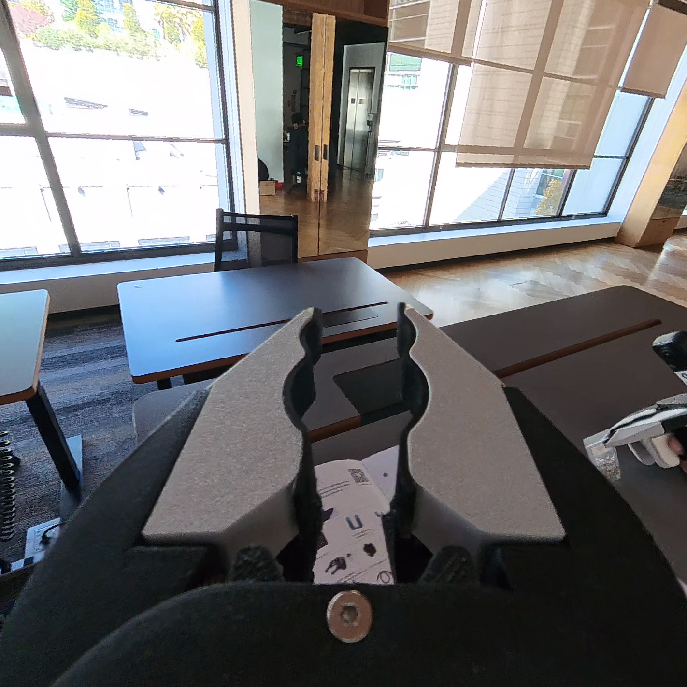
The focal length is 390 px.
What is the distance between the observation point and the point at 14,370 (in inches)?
48.28

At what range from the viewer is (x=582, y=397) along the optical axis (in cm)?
60.3

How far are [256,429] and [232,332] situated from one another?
147.2 centimetres

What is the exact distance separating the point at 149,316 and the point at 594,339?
1.501 m

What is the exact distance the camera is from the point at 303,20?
95.60 inches

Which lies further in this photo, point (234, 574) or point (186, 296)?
point (186, 296)

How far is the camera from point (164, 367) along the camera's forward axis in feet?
4.240

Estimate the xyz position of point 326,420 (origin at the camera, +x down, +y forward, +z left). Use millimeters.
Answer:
(105, 528, 21)

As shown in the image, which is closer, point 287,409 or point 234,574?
point 234,574

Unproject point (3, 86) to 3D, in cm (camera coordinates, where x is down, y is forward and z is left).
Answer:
(-153.1, 244.1, 202.3)

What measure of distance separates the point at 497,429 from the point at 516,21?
4.748 metres

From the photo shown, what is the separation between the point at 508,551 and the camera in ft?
0.196

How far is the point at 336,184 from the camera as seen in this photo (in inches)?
118.19

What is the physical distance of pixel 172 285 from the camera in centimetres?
181.8

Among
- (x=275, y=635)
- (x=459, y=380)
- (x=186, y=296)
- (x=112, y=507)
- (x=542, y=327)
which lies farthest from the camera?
(x=186, y=296)

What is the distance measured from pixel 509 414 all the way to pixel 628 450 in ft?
1.867

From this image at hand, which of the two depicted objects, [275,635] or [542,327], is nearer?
[275,635]

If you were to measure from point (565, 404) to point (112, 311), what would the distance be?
10.710ft

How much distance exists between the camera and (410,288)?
12.621 feet

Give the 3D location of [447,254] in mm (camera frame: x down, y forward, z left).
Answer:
(-1020, 4437, -1211)

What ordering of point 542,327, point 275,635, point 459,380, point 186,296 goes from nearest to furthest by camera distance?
point 275,635
point 459,380
point 542,327
point 186,296

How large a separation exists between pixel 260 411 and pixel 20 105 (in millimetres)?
3445

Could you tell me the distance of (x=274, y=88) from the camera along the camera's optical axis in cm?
248.8
